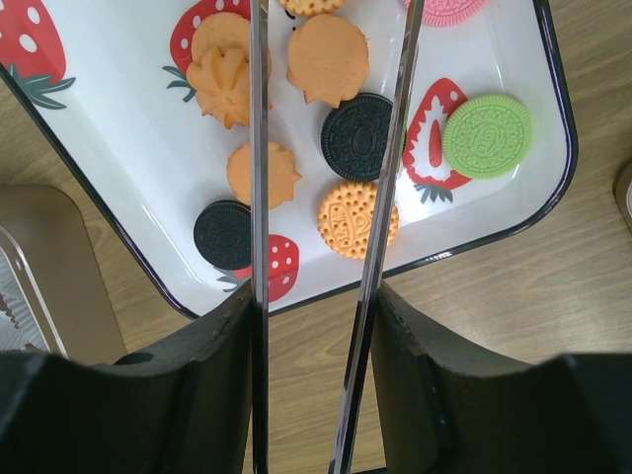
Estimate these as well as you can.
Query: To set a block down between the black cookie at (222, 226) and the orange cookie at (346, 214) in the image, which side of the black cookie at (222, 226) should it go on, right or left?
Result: Right
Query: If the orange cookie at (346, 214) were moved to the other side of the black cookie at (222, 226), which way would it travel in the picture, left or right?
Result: Left
